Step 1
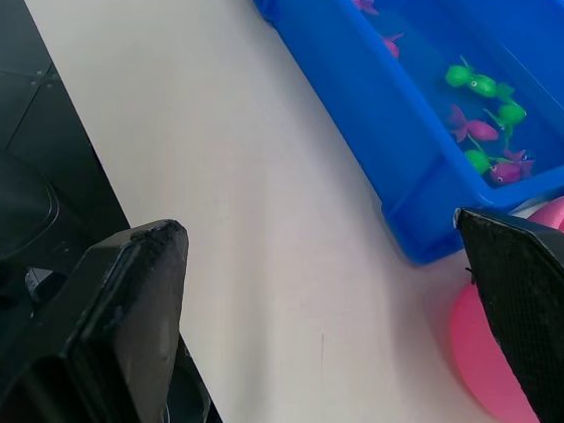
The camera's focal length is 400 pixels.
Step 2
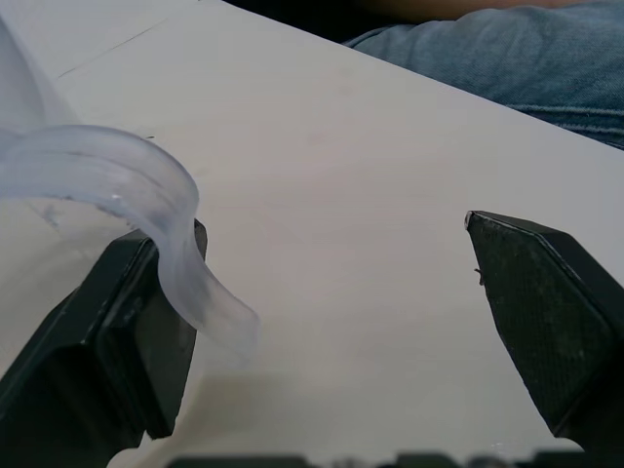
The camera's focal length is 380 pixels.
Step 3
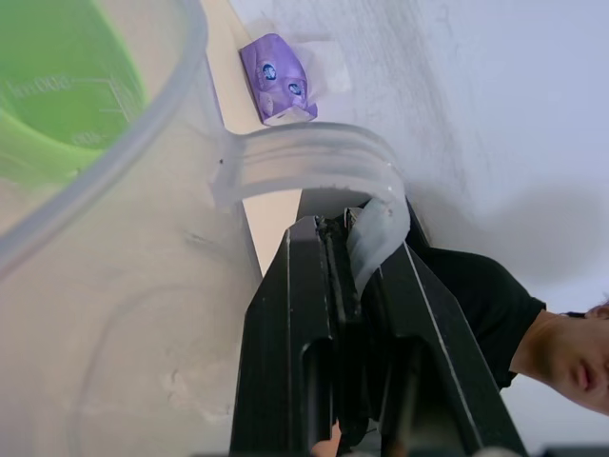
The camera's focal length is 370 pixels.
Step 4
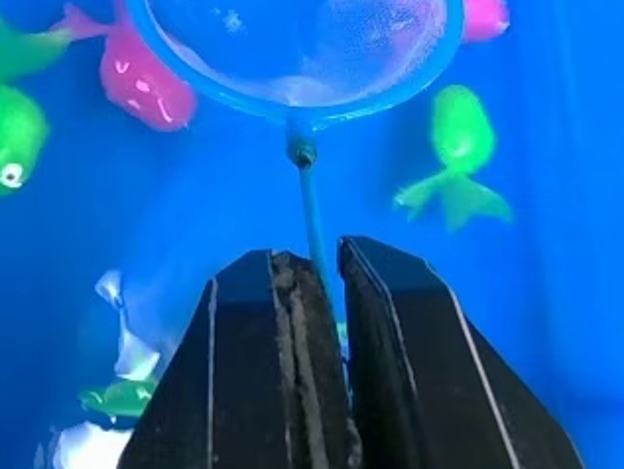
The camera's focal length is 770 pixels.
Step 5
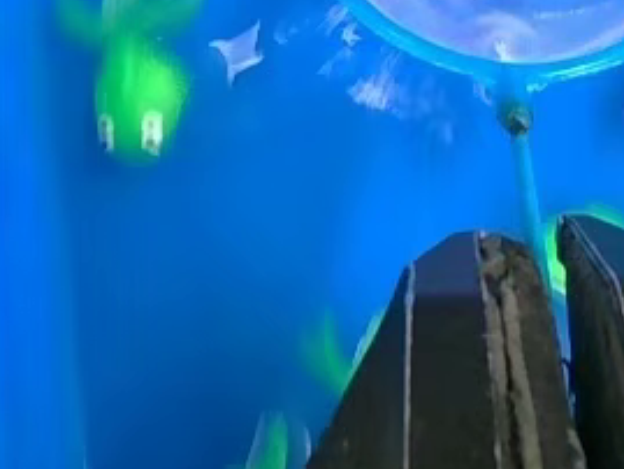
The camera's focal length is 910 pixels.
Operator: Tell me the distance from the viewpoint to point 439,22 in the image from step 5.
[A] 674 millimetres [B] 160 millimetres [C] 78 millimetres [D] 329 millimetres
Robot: B
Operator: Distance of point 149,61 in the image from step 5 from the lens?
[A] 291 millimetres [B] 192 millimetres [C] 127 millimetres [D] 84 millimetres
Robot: B
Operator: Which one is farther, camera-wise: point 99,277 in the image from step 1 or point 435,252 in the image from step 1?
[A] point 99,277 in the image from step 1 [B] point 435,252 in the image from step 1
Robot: B
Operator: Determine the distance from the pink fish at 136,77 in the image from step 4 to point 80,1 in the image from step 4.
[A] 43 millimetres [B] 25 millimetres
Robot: B
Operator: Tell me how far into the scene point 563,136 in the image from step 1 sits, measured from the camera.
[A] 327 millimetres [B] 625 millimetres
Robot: A
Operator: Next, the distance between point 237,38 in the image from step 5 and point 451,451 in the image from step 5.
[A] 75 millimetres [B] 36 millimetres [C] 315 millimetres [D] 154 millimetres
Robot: D
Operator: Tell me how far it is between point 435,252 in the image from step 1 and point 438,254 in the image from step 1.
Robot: 2 millimetres
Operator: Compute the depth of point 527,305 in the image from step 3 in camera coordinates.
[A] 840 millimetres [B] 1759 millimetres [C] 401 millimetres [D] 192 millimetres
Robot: A
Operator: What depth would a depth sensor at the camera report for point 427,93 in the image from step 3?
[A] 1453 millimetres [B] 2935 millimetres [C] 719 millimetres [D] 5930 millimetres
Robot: C
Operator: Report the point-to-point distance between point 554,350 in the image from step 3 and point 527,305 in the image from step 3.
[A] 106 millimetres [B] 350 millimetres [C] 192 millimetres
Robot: A
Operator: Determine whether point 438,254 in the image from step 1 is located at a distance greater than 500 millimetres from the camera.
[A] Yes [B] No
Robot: B
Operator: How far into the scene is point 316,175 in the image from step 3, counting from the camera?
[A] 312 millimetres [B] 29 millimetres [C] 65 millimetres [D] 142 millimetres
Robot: C
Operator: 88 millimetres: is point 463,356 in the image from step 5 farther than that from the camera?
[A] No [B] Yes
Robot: A
